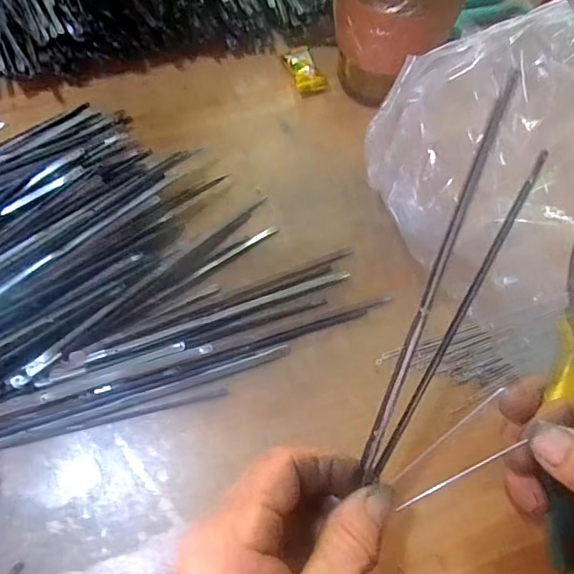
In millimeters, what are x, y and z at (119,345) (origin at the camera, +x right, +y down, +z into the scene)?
(-95, 33, 282)

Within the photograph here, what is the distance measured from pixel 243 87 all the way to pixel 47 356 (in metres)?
0.251

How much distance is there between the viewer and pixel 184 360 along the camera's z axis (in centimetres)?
28.1

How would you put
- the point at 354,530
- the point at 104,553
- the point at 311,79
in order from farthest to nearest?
the point at 311,79
the point at 104,553
the point at 354,530

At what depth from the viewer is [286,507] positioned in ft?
0.596

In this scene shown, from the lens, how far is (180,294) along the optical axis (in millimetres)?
303

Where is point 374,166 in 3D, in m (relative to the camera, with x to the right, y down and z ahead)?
(0.054, -0.074, 0.304)

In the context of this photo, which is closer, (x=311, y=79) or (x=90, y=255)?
(x=90, y=255)

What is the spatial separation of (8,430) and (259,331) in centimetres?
14.4

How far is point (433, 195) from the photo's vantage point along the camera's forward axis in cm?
28.4

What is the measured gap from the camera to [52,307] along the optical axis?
0.281 meters

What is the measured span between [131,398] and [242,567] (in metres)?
0.138

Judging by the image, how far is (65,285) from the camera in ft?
0.938

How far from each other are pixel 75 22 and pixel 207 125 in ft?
0.379

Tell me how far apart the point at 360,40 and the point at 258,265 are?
6.46 inches

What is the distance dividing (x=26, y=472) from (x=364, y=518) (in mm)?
180

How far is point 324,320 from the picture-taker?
30.3 centimetres

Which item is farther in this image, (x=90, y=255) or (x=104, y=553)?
(x=90, y=255)

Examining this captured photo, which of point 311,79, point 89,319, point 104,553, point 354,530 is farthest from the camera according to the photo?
point 311,79

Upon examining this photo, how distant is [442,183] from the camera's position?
28.2 centimetres

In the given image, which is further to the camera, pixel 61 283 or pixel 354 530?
pixel 61 283

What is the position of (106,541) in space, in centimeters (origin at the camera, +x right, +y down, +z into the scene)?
(-9.0, 12.7, 24.6)

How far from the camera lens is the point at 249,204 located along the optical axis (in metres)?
0.338
